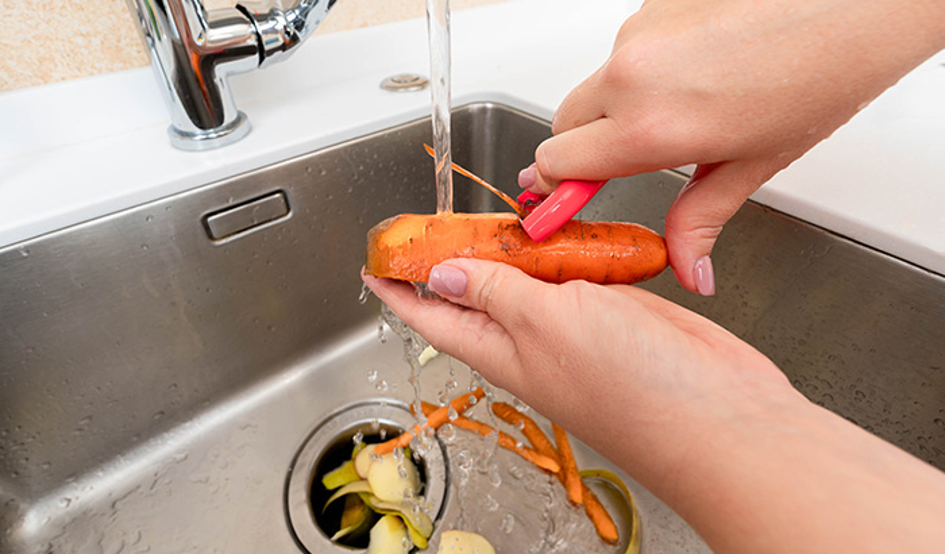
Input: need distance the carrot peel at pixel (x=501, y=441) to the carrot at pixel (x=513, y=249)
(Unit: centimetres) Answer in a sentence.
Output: The distance is about 13.5 cm.
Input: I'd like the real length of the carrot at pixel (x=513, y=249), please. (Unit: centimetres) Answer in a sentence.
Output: My estimate is 12.3 cm.
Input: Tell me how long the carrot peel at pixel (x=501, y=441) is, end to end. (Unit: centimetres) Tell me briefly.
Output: Maybe 8.4 cm.
